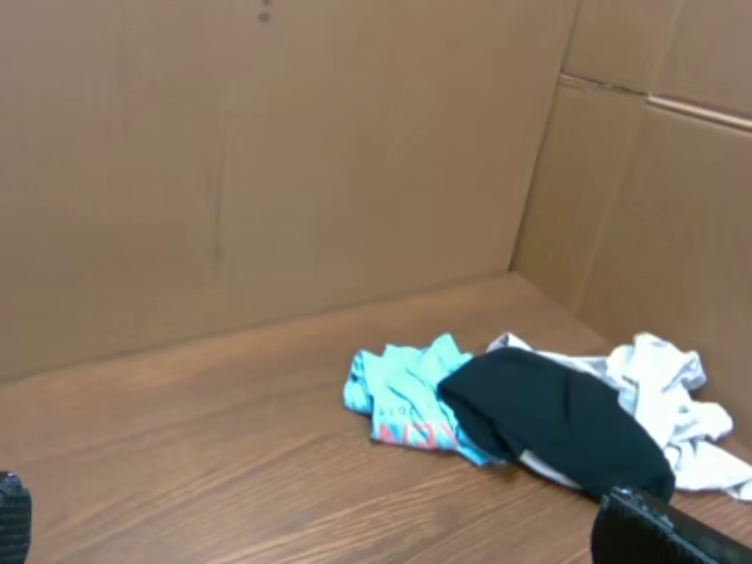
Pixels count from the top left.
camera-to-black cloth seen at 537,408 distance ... 82.7 cm.
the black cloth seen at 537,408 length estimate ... 31.3 cm.
